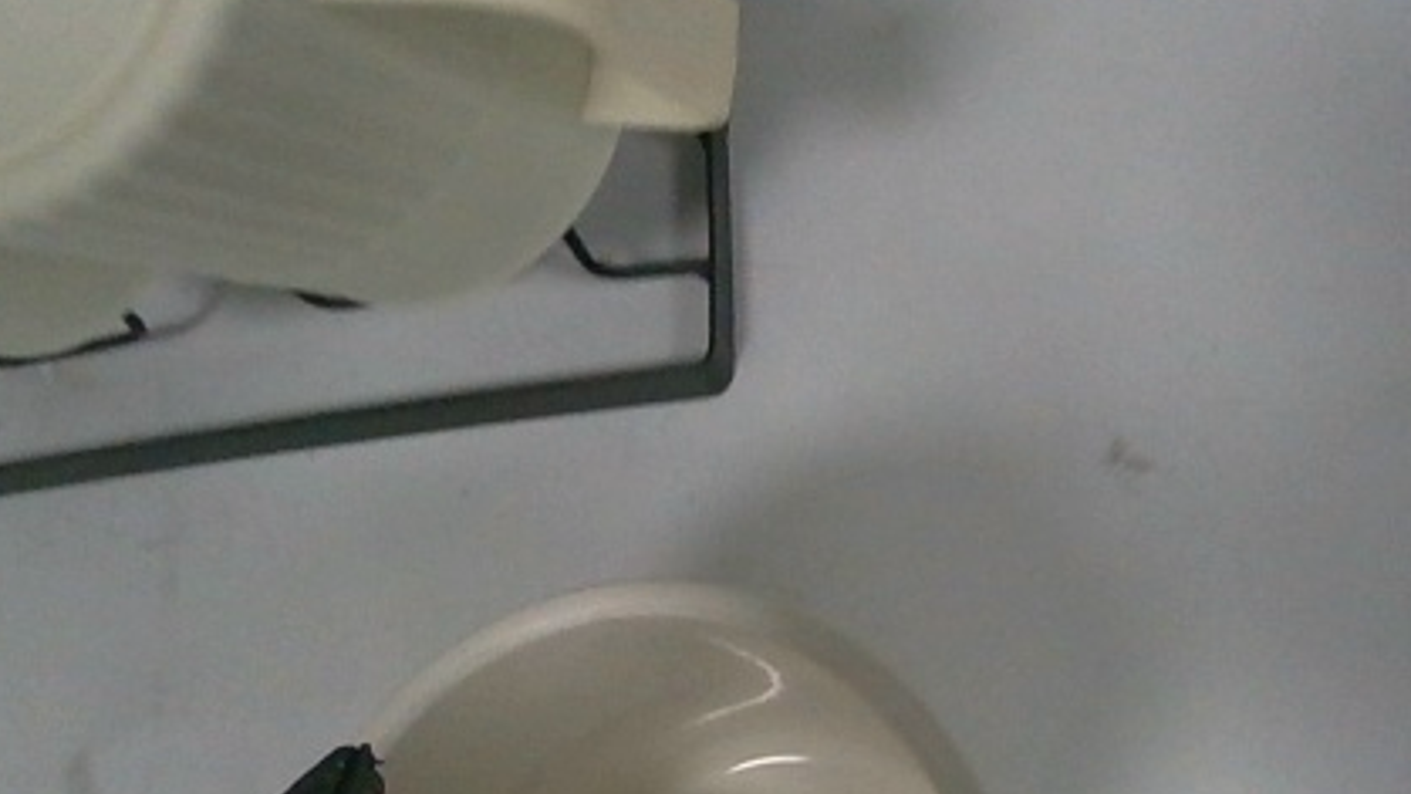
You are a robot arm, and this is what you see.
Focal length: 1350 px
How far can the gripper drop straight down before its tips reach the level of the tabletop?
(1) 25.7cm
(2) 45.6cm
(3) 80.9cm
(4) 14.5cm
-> 4
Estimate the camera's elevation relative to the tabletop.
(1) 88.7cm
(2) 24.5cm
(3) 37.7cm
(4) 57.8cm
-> 2
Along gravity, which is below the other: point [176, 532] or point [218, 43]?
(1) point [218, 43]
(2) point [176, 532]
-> 2
